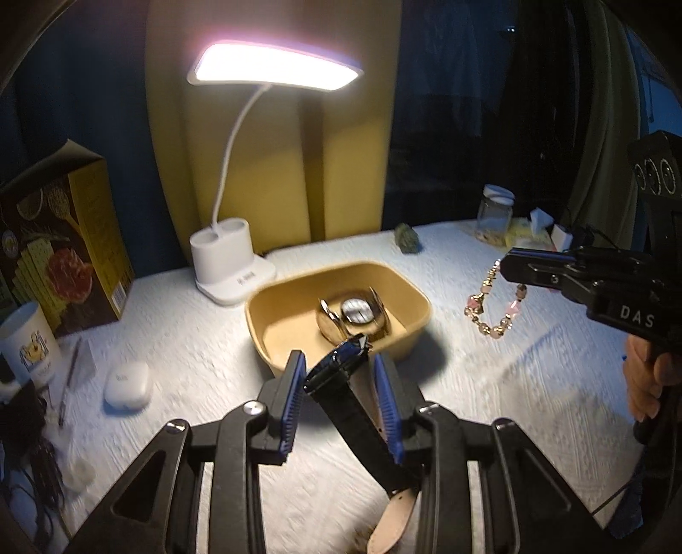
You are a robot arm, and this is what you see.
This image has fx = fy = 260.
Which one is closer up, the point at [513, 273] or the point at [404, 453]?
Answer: The point at [404, 453]
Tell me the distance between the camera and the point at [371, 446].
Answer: 4.1 inches
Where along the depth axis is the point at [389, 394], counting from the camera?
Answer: 3.5 inches
